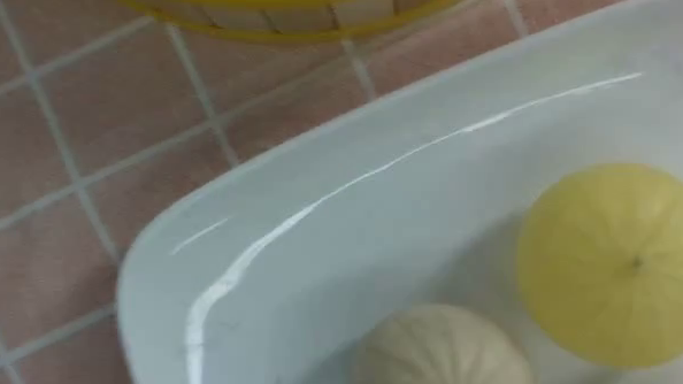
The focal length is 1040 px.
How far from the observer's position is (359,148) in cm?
31.8

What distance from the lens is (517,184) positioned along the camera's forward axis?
0.322 m

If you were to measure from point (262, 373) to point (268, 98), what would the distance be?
87 millimetres

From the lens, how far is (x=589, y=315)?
0.285 m

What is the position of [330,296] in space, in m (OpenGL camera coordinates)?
(-0.003, -0.032, -0.323)

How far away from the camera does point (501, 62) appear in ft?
1.033

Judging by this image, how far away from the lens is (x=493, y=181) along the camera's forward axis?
0.322 meters

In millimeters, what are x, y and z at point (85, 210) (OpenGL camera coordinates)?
(-83, -6, -330)

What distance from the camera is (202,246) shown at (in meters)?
0.317

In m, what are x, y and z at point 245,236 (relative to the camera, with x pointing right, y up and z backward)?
(-0.030, -0.014, -0.319)

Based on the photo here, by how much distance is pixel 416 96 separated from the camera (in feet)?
1.036

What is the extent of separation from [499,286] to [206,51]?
117mm

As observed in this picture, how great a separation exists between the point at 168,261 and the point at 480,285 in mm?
95

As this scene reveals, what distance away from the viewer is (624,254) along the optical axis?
0.917 feet

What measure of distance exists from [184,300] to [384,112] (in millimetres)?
84

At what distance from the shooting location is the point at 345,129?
31.6cm

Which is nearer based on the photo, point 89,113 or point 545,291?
point 545,291

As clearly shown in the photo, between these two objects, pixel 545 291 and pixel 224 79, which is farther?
pixel 224 79

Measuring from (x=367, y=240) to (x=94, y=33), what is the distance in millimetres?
110

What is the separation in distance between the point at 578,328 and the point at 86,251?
152mm
